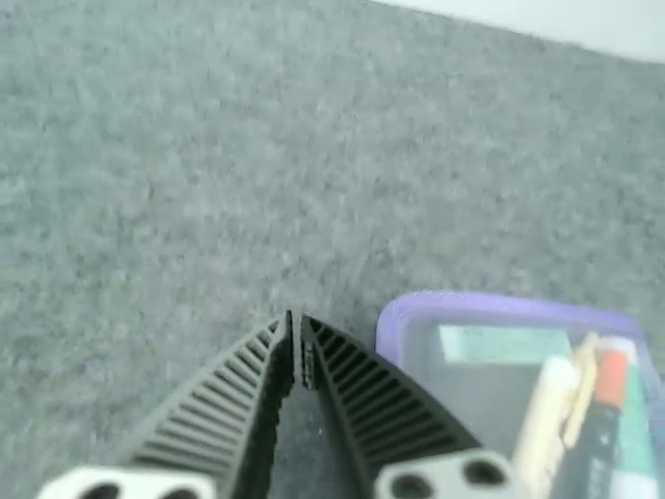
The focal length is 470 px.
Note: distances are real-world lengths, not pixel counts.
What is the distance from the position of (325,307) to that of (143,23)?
0.235 meters

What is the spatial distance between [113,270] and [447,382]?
0.151 meters

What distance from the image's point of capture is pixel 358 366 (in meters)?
0.109

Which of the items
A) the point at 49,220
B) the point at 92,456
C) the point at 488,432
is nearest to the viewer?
the point at 92,456

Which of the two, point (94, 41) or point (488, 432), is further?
point (94, 41)

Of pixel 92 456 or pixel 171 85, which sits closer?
pixel 92 456

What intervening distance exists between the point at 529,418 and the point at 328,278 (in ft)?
0.339

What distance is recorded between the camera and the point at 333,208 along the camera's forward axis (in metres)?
0.249

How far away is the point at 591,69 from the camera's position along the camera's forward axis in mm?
392

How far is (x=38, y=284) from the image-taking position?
0.636 feet

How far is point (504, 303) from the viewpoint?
208 millimetres

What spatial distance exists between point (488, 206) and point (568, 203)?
0.055 metres

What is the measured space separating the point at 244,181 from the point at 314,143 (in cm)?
5.2

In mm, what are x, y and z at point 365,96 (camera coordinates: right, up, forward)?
(23, 102, 311)

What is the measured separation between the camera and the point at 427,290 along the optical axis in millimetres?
229

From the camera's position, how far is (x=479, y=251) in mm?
251

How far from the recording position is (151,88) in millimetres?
275

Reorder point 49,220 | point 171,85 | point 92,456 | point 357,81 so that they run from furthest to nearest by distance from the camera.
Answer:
point 357,81
point 171,85
point 49,220
point 92,456

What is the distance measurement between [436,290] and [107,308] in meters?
0.148

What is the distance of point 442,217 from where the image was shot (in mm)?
260

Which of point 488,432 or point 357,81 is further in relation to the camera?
point 357,81

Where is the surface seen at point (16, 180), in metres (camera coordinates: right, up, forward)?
(-0.148, 0.033, 0.221)

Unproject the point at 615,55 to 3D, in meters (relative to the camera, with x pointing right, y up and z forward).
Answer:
(0.252, 0.172, 0.416)
